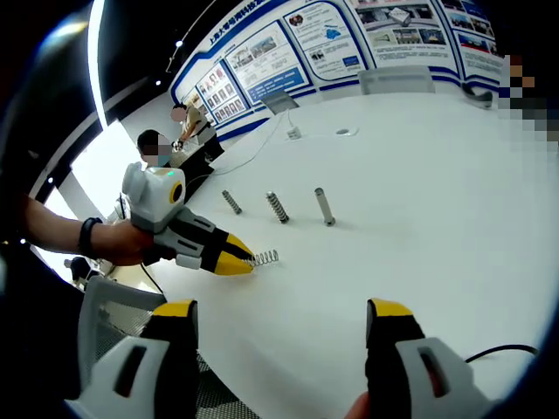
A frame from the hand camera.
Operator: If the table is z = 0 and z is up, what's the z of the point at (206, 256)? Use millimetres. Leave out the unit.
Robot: 69
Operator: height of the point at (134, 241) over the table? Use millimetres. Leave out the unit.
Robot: 138
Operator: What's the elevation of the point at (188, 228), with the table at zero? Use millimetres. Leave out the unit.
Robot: 92
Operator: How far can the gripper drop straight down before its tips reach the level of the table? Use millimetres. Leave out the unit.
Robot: 66
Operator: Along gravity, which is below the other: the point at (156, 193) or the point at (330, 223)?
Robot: point at (330, 223)
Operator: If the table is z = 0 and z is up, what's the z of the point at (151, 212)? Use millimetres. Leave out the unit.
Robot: 149
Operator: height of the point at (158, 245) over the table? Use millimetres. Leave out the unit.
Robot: 115
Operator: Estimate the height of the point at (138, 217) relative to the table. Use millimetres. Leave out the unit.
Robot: 154
